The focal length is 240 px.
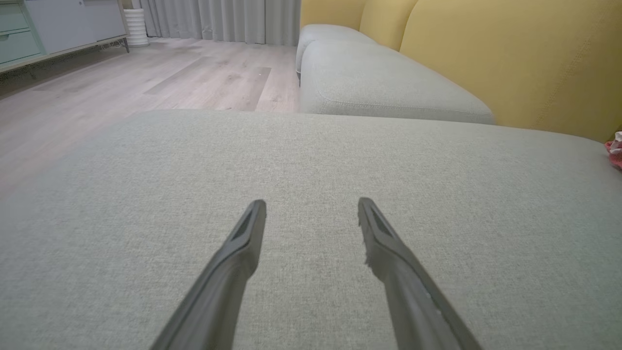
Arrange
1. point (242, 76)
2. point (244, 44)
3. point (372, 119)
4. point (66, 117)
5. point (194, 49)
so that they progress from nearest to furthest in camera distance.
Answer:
point (372, 119), point (66, 117), point (242, 76), point (194, 49), point (244, 44)

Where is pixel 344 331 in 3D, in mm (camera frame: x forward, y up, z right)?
(160, -100, 23)

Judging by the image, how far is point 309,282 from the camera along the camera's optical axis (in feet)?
0.595

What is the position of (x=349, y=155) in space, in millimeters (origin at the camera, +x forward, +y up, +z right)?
(314, 40, 51)

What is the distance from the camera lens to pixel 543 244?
221 millimetres

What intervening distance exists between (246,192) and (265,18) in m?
3.882

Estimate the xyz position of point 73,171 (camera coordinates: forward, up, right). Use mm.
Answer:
(273, 17, -285)

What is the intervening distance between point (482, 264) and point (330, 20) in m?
2.967

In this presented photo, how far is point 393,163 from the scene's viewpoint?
305mm

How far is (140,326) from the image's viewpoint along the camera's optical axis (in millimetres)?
152

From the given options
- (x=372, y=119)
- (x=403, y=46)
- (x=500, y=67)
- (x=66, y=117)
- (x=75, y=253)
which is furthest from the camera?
(x=403, y=46)

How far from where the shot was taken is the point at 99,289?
167 millimetres

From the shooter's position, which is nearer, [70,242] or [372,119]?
[70,242]

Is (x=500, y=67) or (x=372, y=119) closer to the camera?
(x=372, y=119)

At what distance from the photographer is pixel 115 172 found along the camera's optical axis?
0.268 meters

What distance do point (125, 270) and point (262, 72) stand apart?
2276 mm

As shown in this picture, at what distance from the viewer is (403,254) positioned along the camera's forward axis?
7.4 centimetres

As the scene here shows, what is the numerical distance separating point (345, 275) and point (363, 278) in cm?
1.4

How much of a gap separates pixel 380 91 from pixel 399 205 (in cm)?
53.3

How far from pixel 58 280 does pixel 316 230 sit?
0.672 feet

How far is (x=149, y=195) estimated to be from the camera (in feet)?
0.783

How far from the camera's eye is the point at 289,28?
3360 millimetres

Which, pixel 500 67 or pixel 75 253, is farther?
pixel 500 67
